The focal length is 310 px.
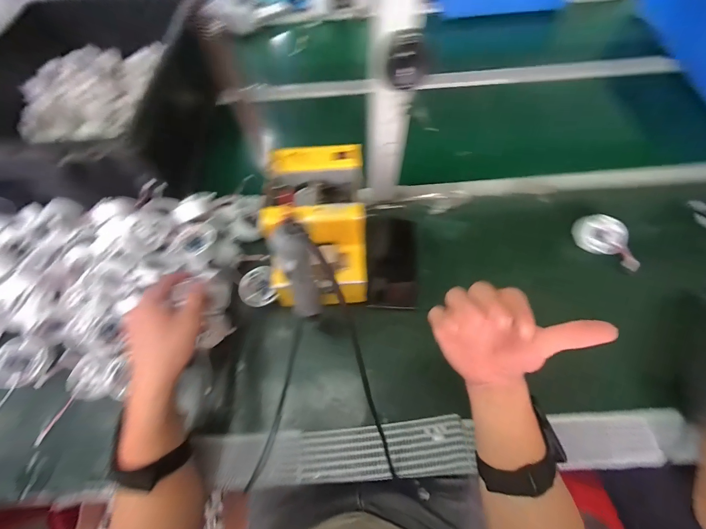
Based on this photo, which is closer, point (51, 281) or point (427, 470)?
point (427, 470)

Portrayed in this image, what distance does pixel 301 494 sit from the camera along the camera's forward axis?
0.513m

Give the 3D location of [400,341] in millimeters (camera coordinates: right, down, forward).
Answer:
(68, 110, 445)

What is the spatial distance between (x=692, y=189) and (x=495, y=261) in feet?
1.209

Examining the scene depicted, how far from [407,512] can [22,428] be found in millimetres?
549

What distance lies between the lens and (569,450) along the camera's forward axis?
41.3 centimetres

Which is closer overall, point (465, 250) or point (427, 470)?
point (427, 470)

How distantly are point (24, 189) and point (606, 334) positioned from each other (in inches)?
35.12

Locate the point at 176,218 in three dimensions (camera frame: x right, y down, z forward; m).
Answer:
(-0.276, -0.072, 0.487)

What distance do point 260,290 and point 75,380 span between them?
10.50 inches

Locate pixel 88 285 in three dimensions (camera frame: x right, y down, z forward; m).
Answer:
(-0.390, 0.032, 0.459)

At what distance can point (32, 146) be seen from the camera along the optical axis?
22.04 inches

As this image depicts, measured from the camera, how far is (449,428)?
39.0 centimetres

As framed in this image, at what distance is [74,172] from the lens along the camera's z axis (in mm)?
468

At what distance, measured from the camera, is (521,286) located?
1.695 feet

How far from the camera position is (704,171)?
57.6 centimetres

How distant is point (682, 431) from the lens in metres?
0.370

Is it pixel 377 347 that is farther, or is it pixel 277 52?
pixel 277 52

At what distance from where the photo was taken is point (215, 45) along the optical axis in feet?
2.520

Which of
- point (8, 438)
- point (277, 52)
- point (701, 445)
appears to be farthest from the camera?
point (277, 52)

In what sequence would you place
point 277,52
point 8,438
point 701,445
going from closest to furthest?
point 701,445 < point 8,438 < point 277,52

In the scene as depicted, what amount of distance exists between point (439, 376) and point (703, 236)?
1.626 ft

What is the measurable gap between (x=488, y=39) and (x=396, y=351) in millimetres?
1005
